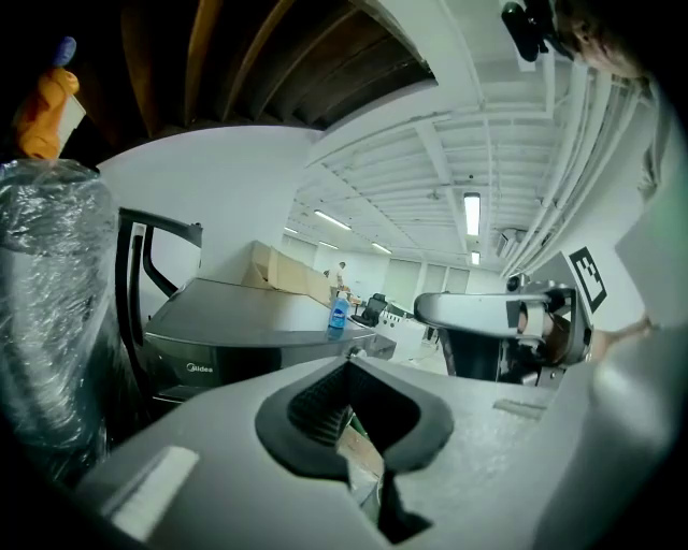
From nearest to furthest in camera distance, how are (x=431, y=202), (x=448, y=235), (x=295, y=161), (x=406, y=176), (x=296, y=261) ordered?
(x=296, y=261), (x=295, y=161), (x=406, y=176), (x=431, y=202), (x=448, y=235)

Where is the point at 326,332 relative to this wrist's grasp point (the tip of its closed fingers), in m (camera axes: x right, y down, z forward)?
(-0.062, 0.096, 0.310)

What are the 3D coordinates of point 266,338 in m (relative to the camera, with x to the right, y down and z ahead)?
(-0.159, 0.123, 0.289)

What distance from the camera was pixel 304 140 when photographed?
134.9cm

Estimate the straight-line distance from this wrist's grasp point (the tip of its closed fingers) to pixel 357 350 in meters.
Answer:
0.355

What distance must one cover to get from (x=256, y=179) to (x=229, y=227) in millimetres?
464

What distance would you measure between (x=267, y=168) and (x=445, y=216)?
9.539 feet

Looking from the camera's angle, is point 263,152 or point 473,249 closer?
point 263,152

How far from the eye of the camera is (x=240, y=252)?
1.209 m

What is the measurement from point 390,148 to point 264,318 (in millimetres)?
2126

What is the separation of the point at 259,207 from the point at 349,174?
1.694 m

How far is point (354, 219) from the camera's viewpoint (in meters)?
4.127

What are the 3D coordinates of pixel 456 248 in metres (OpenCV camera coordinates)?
(2.927, -0.761, 3.797)

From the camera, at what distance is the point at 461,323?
0.318ft

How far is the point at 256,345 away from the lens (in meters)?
0.256

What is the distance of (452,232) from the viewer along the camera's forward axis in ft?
10.280

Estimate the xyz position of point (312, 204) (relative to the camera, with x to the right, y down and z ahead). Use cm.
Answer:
(-85.9, -182.7, 381.5)

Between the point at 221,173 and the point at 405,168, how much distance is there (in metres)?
2.042

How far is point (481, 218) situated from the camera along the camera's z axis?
222.2 cm

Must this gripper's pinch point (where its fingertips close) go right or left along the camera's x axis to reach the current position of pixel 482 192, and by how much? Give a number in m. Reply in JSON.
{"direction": "right", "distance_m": 1.820}

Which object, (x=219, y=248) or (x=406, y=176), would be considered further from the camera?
(x=406, y=176)

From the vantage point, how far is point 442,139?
3.877 ft

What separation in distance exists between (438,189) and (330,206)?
2.588 meters

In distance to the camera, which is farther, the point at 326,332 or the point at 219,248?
the point at 219,248

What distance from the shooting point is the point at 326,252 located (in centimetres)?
529.5

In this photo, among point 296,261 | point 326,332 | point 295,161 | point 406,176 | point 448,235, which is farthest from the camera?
point 448,235

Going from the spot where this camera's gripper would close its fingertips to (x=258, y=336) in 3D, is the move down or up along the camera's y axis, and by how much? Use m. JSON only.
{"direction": "down", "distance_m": 0.065}
